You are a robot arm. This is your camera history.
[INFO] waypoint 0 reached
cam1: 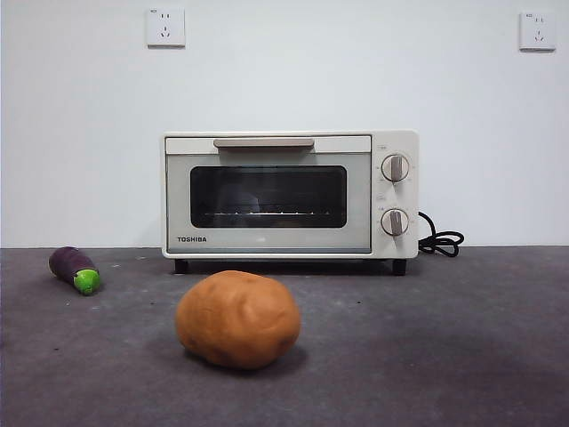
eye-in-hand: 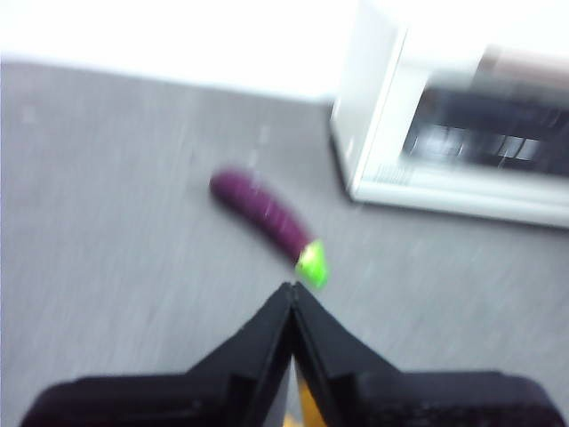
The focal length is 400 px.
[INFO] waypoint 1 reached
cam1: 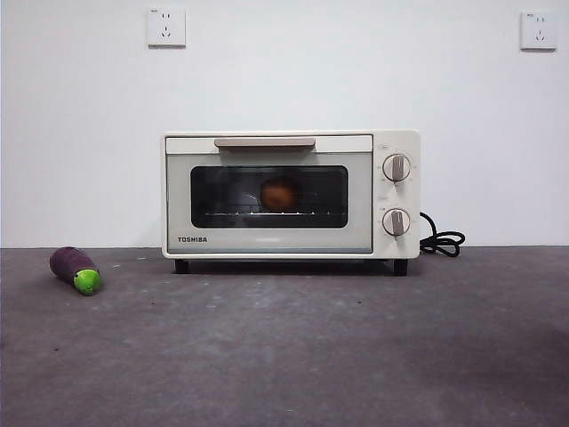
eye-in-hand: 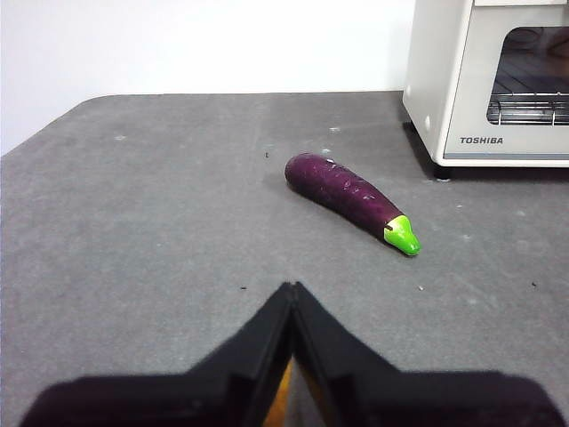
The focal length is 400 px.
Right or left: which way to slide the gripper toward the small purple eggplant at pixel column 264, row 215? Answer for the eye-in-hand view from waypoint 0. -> left
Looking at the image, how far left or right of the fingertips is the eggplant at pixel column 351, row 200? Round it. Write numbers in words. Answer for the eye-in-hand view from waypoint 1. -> five centimetres right
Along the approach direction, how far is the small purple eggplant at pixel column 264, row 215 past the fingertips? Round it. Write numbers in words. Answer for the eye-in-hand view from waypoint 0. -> twenty-five centimetres
